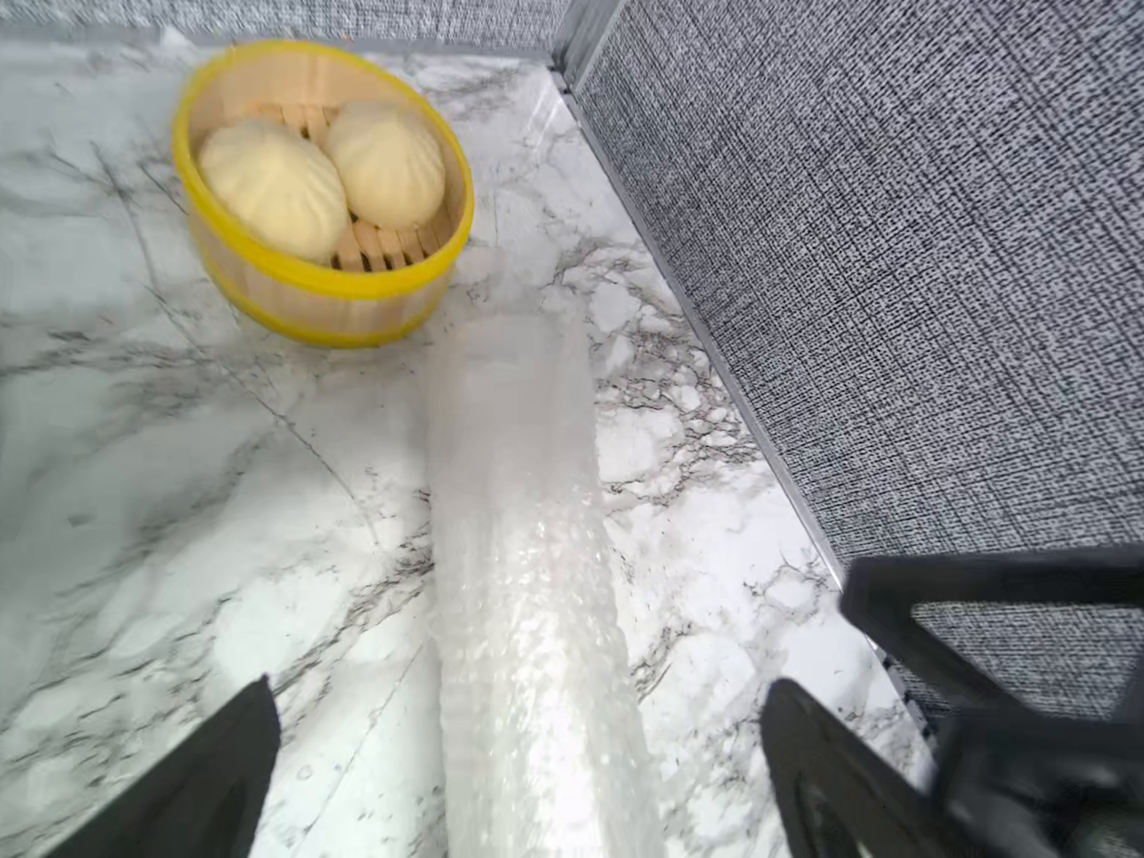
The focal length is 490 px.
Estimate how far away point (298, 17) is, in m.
0.364
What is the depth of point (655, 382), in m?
0.394
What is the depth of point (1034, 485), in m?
0.346
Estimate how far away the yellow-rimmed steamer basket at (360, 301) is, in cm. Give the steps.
Actual span ≈ 15.1 cm
Opposite edges: (259, 321), (369, 63)
Span in pixels = √((369 − 259)² + (321 − 63)²) = 280 px
Distance from the camera = focal length × actual span / span in pixels = 490 × 15.1 / 280 = 26.4 cm
